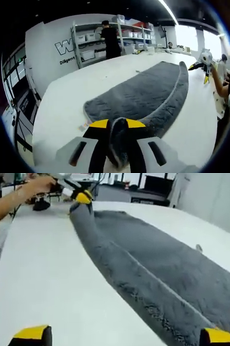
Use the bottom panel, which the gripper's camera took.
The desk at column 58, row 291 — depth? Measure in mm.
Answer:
Roughly 182 mm.
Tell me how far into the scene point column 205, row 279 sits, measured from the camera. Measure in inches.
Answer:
Roughly 9.6 in.
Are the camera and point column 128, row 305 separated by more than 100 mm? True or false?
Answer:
True.
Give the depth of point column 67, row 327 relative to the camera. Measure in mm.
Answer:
Roughly 139 mm.
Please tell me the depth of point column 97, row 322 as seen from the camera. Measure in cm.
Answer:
Roughly 15.1 cm.
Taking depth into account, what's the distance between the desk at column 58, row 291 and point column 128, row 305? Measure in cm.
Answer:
Roughly 9.3 cm.
